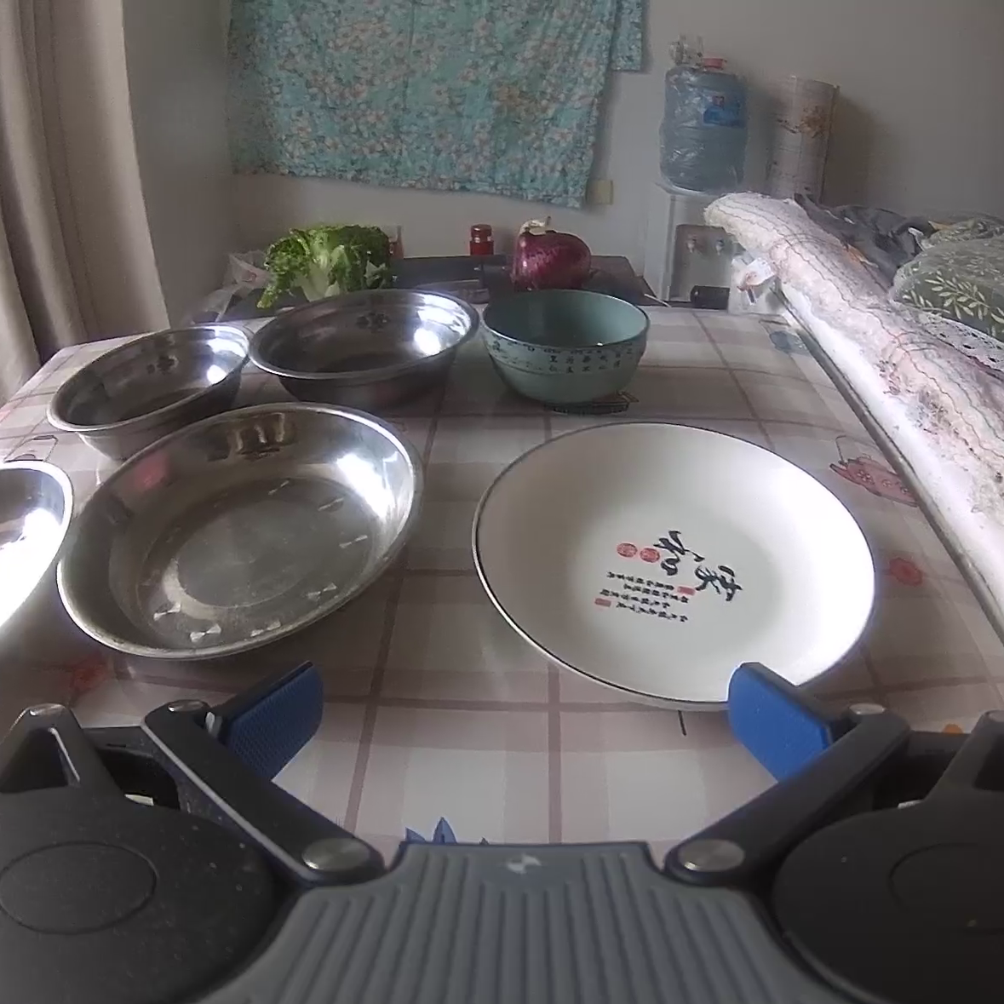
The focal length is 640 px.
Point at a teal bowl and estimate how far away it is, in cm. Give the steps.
Pixel: (530, 352)
Opposite edges: (486, 347), (645, 347)
Apparent size = 645 - 486 = 159 px
True size ≈ 10.1 cm
Distance from the camera = focal length × true size / apparent size = 640 × 10.1 / 159 = 40.7 cm
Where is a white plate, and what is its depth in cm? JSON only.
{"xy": [653, 555], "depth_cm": 29.9}
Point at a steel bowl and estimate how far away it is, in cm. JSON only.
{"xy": [251, 520], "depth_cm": 32.7}
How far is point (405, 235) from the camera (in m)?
2.010
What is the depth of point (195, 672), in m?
0.250
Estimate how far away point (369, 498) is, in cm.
33.1
